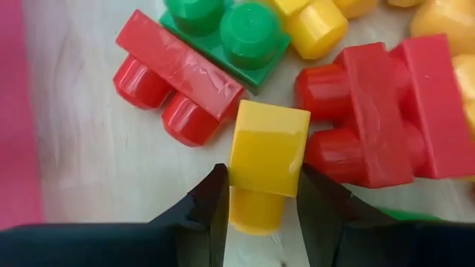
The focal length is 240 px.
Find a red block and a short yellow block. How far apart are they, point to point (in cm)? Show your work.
Red block: at (164, 67), depth ≈ 10.5 cm
Short yellow block: at (271, 132), depth ≈ 9.9 cm
Offset in the image plane ≈ 5.4 cm
Depth offset = 10.5 - 9.9 = 0.6 cm
Total distance = √(offset in the image plane² + depth offset²) = √(5.4² + 0.6²) = 5.4 cm
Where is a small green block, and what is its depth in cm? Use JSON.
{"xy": [233, 32], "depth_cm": 10.1}
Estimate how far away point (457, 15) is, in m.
0.109
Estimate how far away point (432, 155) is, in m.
0.099
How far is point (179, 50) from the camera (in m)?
0.105
